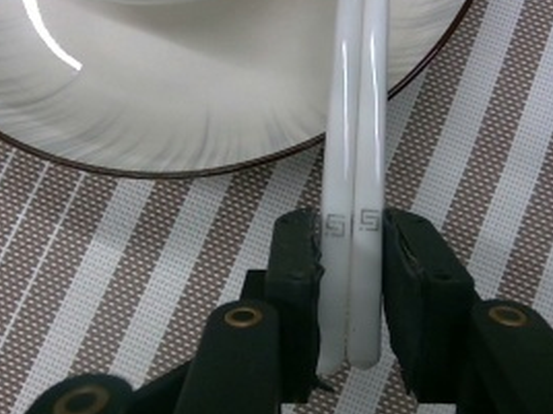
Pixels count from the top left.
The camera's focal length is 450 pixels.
The striped mat @ x=79, y=279 is at a depth of 14.3 centimetres.
Of the two, the plate @ x=182, y=93 and the surface at x=302, y=277, the farther is the plate @ x=182, y=93.
Of the two, the surface at x=395, y=229 and the surface at x=42, y=171, the one nearest the camera is the surface at x=395, y=229.
The distance from the striped mat @ x=79, y=279 to the surface at x=174, y=38 is 8.2 centimetres.
In this image, the depth of the surface at x=265, y=211 is roughly 14.2 centimetres.
A string stretched from the plate @ x=182, y=93 to the surface at x=42, y=171 would measure 5.3 centimetres.
The photo places the surface at x=174, y=38 at a depth of 14.8 centimetres.
The photo places the surface at x=479, y=270 at a depth of 13.3 centimetres.
